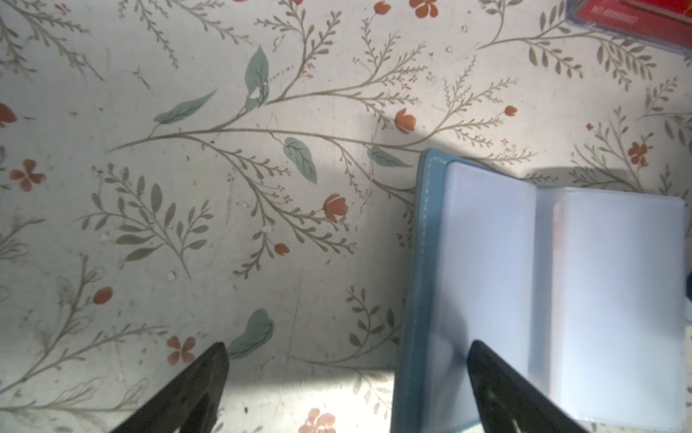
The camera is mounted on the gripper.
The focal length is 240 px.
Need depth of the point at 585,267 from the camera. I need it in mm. Roughly 109 mm.
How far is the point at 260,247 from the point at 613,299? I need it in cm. It's about 16.0 cm.
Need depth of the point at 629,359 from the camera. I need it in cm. That's 10.6 cm.
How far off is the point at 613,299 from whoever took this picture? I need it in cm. I'd estimate 10.8 cm.
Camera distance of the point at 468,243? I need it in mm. I'd say 100 mm.
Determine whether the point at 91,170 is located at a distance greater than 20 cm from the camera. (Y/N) N
